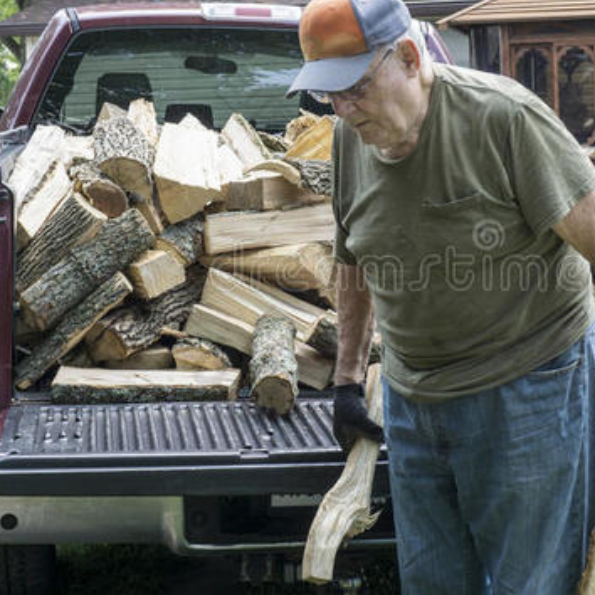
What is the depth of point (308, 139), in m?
4.957
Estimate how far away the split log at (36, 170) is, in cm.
467.2
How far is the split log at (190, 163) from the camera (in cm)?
445.3
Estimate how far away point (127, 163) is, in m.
4.484
